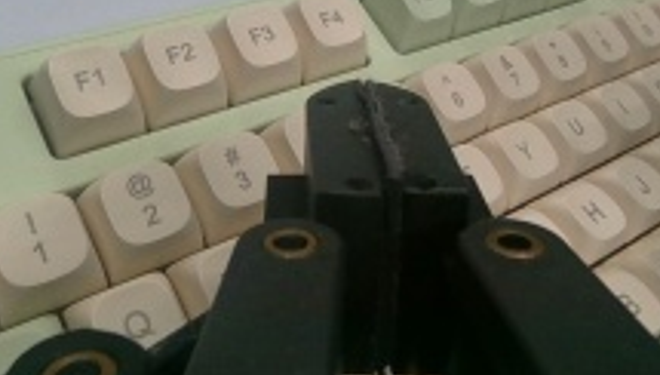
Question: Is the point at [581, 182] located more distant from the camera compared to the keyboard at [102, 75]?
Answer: Yes.

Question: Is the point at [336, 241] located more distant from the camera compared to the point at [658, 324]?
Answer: No.

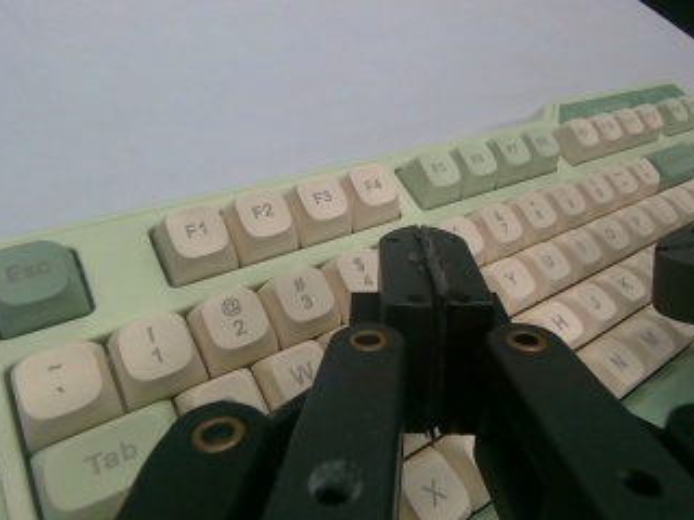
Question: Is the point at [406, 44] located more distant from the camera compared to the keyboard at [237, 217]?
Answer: Yes.

